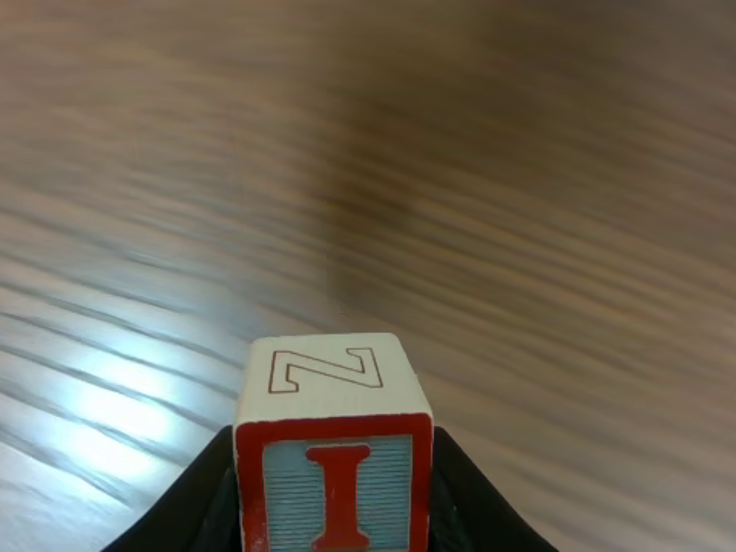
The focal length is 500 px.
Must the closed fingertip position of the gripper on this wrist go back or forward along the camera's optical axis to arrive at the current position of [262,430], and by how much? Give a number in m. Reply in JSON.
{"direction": "back", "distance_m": 0.024}

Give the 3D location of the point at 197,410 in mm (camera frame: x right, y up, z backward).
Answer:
(-56, -44, -158)

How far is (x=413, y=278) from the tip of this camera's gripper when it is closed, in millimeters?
76

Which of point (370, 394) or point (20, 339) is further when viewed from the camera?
point (20, 339)

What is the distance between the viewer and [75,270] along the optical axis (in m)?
0.145

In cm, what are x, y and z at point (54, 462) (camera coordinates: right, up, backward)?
(-10.3, -6.1, -15.4)

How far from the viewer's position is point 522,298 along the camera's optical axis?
16.6 cm

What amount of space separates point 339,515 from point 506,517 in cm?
2.7

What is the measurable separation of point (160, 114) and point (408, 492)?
0.123 meters

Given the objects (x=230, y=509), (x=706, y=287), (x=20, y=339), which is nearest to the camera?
(x=230, y=509)

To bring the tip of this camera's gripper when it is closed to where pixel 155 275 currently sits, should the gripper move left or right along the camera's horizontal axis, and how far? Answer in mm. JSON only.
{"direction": "left", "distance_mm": 57}

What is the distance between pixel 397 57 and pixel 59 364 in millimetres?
140

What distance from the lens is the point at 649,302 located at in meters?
0.173

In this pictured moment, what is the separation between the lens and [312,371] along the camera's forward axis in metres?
0.085

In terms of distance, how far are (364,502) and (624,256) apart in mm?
131

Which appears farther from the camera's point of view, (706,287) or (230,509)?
(706,287)

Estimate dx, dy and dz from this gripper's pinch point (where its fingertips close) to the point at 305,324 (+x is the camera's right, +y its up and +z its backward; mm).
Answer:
(-12, 18, -63)

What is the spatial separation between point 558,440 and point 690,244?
0.259ft

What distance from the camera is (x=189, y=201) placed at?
0.480 ft

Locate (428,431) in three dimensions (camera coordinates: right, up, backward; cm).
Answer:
(0.9, -2.3, -7.6)

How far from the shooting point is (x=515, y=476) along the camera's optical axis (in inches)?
7.02

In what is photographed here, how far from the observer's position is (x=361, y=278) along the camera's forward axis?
0.518ft

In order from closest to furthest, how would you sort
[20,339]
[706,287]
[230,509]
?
[230,509], [20,339], [706,287]

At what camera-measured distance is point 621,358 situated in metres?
0.175

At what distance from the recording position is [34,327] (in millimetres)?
146

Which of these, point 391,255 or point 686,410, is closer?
point 391,255

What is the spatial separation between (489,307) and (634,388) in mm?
61
